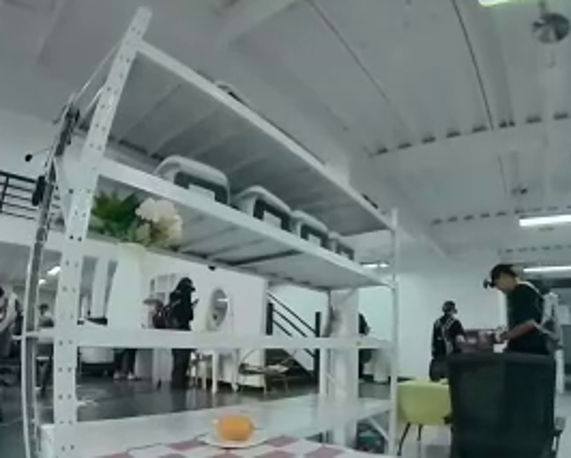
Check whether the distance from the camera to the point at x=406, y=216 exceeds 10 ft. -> yes
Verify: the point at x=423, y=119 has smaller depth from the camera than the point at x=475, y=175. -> yes
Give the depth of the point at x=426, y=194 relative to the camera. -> roughly 13.5 ft
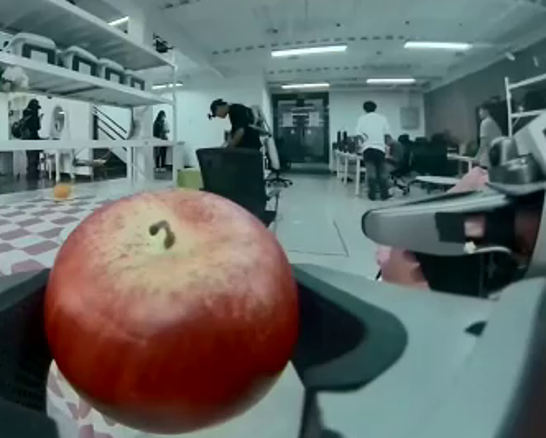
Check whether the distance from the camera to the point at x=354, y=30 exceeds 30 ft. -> no
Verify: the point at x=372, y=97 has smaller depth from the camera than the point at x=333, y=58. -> no
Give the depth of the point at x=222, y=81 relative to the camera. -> roughly 17.1 ft
